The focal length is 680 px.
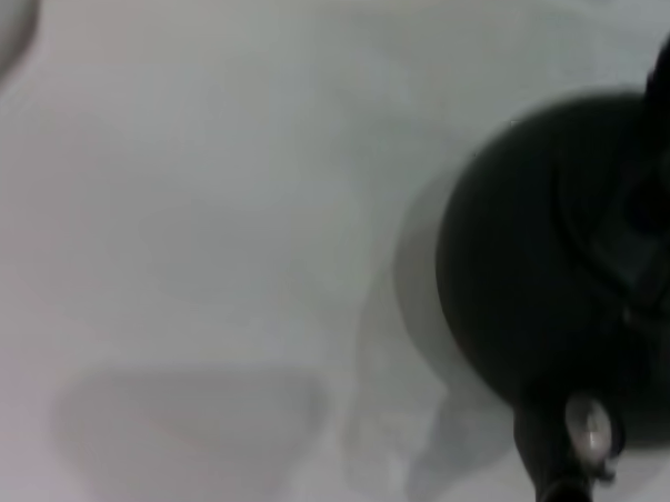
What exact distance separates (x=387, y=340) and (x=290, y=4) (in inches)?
7.56

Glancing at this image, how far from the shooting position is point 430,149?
0.322m

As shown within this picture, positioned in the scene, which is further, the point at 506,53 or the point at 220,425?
the point at 506,53

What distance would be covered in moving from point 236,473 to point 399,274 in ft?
0.344

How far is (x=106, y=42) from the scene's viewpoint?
1.139 ft

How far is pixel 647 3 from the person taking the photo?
0.365 metres

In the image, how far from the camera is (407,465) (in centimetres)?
25.8

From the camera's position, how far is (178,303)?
0.935 feet

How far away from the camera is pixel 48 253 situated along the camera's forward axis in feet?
0.966

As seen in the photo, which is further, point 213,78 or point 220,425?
point 213,78

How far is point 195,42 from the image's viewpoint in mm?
348

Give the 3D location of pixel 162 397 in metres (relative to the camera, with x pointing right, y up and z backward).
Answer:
(-0.068, -0.058, -0.268)

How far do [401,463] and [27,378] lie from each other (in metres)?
0.151

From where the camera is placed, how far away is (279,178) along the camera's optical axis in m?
0.313

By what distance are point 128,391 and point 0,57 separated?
194 millimetres

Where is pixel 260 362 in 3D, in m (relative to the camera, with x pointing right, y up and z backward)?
(-0.030, -0.045, -0.274)

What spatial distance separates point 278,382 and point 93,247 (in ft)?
0.335

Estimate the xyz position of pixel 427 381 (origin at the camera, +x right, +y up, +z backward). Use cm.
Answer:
(3.7, -5.2, -27.2)

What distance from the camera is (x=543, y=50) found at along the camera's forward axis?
349 mm
